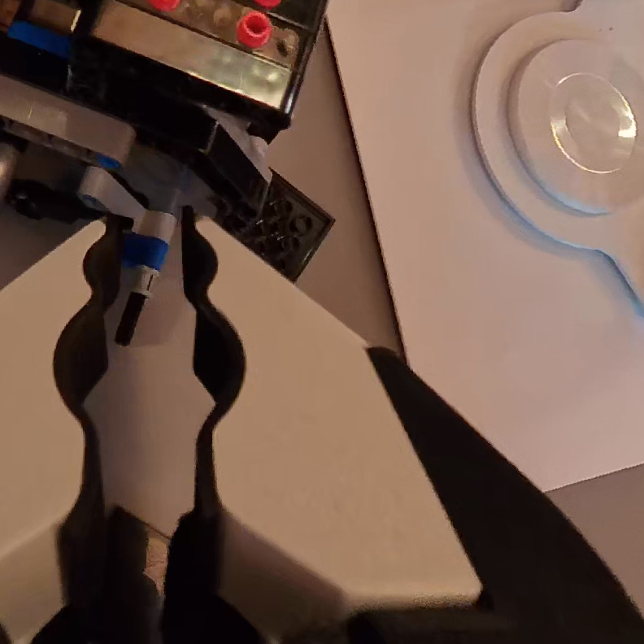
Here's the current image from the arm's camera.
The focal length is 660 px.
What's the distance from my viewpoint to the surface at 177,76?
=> I'd say 4.0 inches.
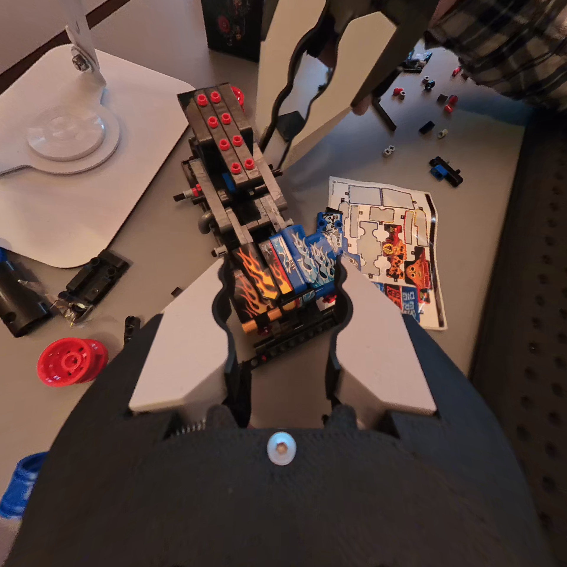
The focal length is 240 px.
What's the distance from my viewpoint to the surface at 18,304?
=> I'd say 6.7 inches.
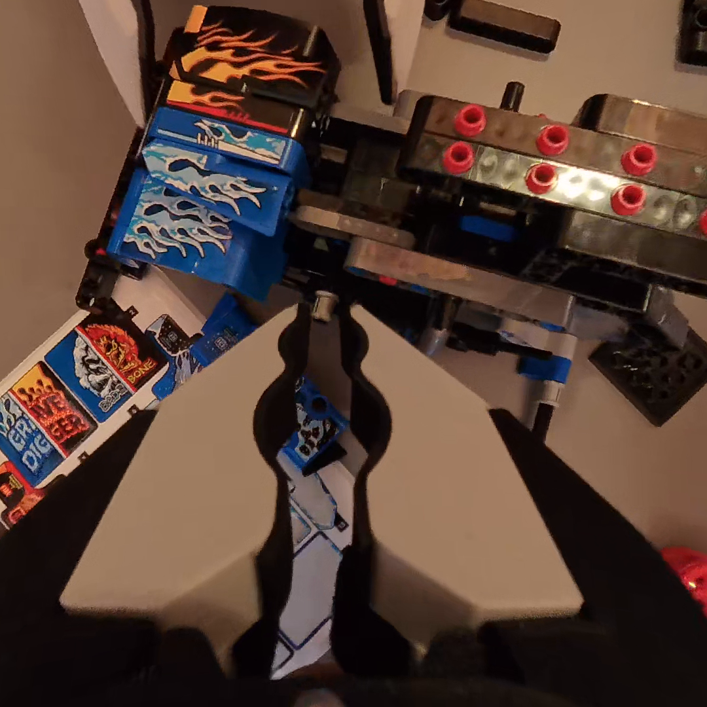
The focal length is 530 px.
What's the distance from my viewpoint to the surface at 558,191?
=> I'd say 4.1 inches.
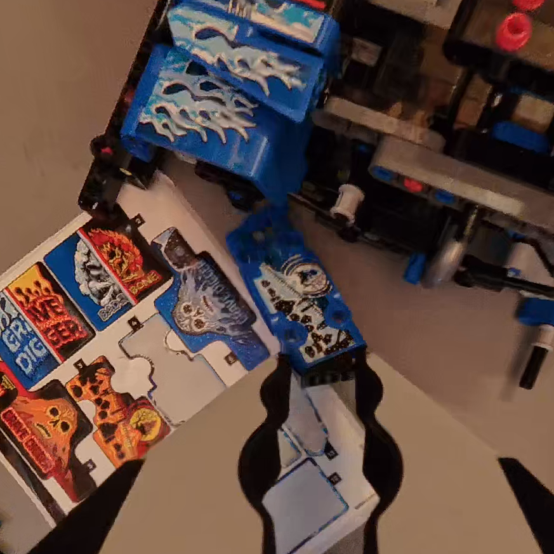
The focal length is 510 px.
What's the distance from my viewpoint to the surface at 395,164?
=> I'd say 5.1 inches.
